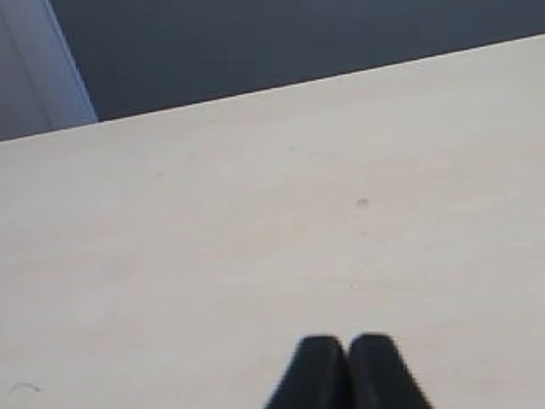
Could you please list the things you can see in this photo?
I can see a pale flat surface, two dark gripper fingertips, a dark grey background and a lighter bluish-grey strip.
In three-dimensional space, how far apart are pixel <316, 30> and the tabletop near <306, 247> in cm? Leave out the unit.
43.6
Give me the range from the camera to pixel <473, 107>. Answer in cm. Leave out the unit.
58.9
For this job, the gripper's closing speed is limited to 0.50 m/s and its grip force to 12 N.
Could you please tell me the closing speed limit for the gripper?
0.50 m/s
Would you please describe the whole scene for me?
A pale, light-coloured surface fills most of the view, with a few small specks and faint marks on it. Two dark gripper fingertips reach in from the bottom edge. Beyond the surface there is a dark grey area, with a lighter bluish-grey section in the upper left corner.
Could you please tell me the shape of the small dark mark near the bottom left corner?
A thin, curved line.
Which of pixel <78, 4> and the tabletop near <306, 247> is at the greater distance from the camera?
pixel <78, 4>
